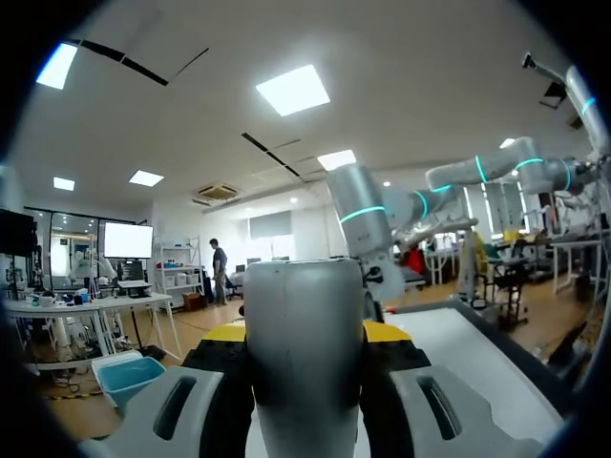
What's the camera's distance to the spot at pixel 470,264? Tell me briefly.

Measured from the camera, the spot at pixel 470,264 is 68.1 in away.

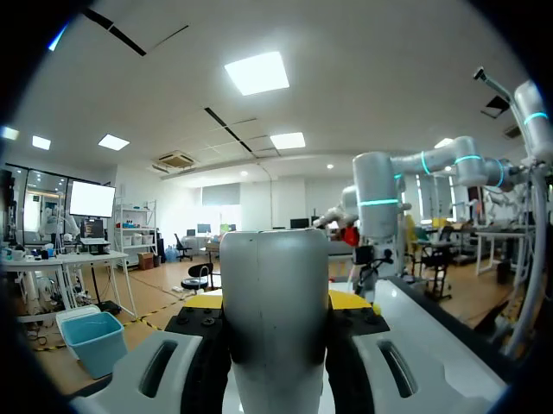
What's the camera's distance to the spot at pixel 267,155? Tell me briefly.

Measured from the camera, the spot at pixel 267,155 is 160.5 in away.

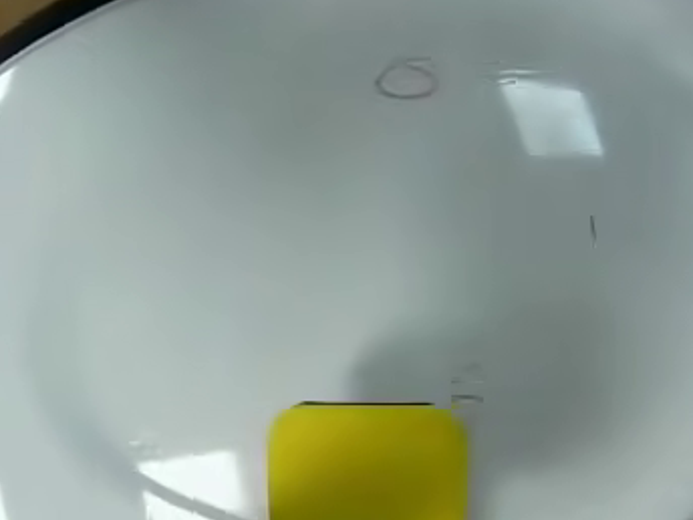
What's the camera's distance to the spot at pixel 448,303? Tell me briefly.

Measured from the camera, the spot at pixel 448,303 is 6.8 in away.

